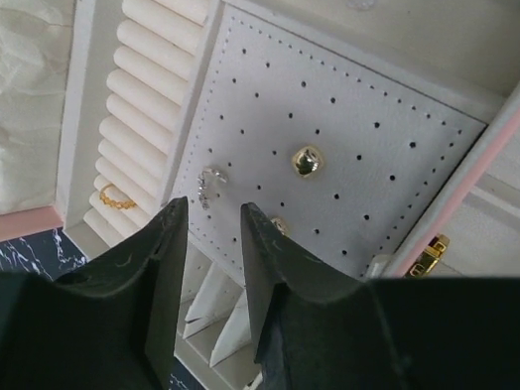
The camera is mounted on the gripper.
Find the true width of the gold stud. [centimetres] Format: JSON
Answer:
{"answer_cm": 1.1}
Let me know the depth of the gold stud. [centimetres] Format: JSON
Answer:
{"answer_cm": 13.7}
